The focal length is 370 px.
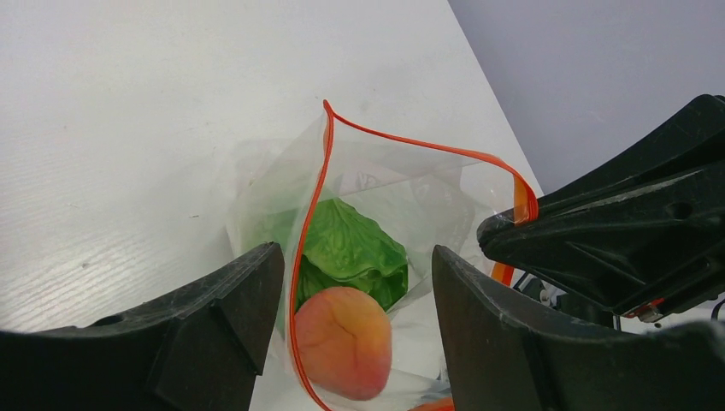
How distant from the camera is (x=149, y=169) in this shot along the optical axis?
0.335 metres

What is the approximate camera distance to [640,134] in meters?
0.639

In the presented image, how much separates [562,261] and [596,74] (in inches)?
23.94

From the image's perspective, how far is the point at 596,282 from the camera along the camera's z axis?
0.190 m

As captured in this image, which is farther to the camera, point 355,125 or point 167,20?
point 355,125

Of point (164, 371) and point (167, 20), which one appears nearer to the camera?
point (164, 371)

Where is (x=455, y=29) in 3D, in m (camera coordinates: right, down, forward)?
(0.167, -0.343, 0.702)

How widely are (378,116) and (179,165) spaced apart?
275mm

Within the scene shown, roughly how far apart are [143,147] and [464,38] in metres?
0.609

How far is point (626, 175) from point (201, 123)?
1.181 feet

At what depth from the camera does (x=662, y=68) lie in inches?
22.96

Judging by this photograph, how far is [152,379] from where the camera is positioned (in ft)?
0.204

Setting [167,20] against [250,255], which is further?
[167,20]

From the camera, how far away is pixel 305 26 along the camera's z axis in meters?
0.487

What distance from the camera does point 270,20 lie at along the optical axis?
457 millimetres

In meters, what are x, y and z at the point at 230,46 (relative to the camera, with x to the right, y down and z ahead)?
(-0.154, -0.183, 0.415)

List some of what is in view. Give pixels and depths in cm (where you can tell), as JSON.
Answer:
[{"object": "peach", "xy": [342, 342]}, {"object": "zipper", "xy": [436, 146]}, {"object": "bag", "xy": [257, 188], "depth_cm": 38.8}, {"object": "lettuce", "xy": [351, 248]}]

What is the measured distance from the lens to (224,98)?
39.5 centimetres
